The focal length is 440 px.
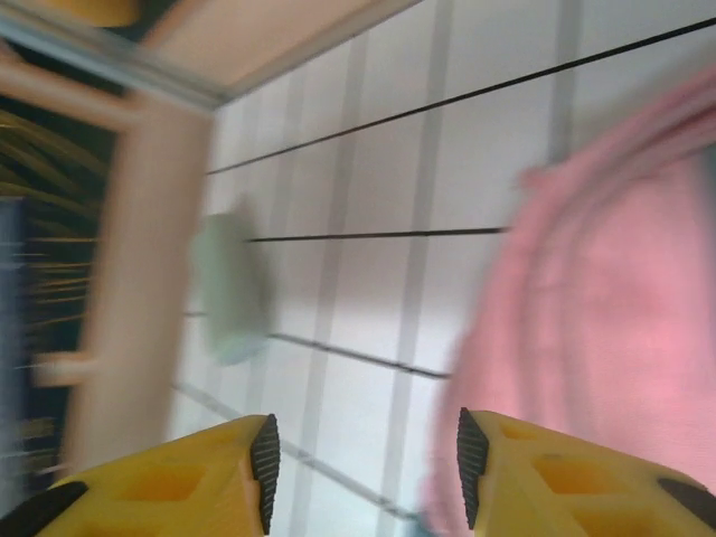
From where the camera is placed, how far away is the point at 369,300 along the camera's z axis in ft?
1.18

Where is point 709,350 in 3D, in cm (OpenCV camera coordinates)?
(15.5, 3.4, 19.3)

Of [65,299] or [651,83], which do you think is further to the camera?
[65,299]

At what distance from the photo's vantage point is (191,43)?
552 mm

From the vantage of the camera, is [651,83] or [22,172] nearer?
[651,83]

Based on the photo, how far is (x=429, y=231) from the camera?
1.065ft

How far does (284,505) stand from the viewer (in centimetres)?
40.2

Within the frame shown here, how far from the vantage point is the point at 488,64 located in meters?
0.31

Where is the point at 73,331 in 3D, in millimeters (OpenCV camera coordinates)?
(-373, 77, 575)

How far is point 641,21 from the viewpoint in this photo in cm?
23.7

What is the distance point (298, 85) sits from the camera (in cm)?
48.8

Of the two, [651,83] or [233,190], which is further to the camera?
[233,190]

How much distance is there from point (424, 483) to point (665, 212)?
0.21m

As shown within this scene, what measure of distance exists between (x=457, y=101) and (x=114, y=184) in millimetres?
494

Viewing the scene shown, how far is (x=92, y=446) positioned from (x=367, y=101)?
0.57 m

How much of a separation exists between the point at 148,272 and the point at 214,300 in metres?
0.22

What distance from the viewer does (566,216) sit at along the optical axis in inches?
9.31
